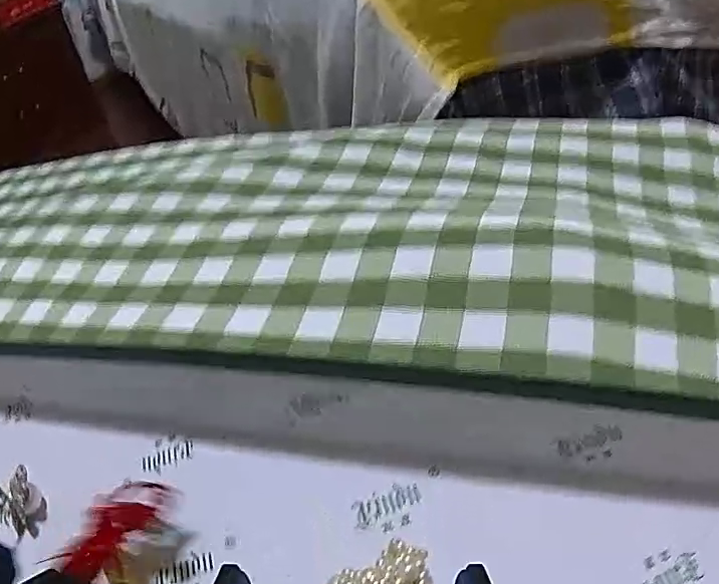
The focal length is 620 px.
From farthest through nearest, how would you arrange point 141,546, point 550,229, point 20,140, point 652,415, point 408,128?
point 20,140 → point 408,128 → point 550,229 → point 141,546 → point 652,415

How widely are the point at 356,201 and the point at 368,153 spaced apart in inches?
2.37

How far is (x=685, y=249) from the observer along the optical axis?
21.2 centimetres

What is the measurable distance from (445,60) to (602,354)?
276mm

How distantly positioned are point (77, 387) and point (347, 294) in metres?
0.101

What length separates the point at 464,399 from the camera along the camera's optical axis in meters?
0.150

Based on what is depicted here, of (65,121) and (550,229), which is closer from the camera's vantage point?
(550,229)

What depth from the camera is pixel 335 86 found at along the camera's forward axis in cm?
43.5

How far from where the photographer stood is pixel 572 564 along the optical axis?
13.6 centimetres

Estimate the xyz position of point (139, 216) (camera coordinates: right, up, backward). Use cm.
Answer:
(-11.5, 4.4, -31.2)

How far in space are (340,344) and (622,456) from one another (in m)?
0.101

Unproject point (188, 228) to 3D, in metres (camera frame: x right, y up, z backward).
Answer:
(-0.082, 0.033, -0.292)

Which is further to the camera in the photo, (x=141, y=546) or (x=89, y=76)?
(x=89, y=76)

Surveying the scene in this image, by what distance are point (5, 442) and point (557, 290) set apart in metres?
0.206

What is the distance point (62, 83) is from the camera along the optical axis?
71.34 inches

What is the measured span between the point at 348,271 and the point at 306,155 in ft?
0.427

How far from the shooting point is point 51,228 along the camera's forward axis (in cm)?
32.1

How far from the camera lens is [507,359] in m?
0.191

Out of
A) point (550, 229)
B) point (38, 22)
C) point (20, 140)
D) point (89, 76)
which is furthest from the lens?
point (89, 76)

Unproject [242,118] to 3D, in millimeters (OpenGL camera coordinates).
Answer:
(-132, 205, -693)

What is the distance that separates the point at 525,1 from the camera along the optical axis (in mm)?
404

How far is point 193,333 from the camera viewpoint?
229mm

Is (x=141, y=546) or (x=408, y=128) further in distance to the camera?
(x=408, y=128)
